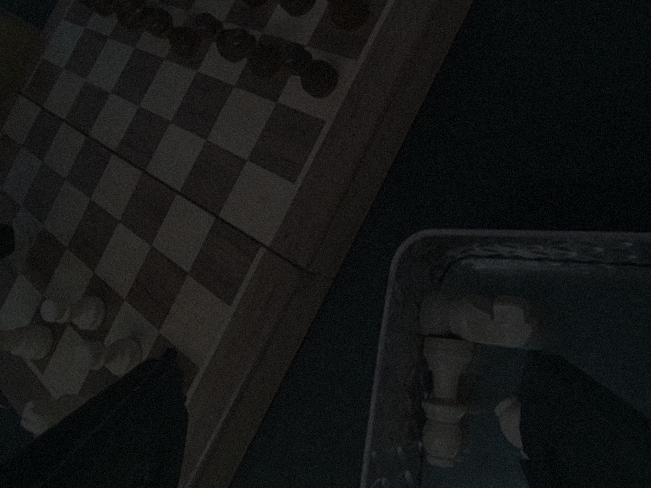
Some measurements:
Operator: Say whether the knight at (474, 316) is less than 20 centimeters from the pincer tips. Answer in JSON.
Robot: {"value": true}
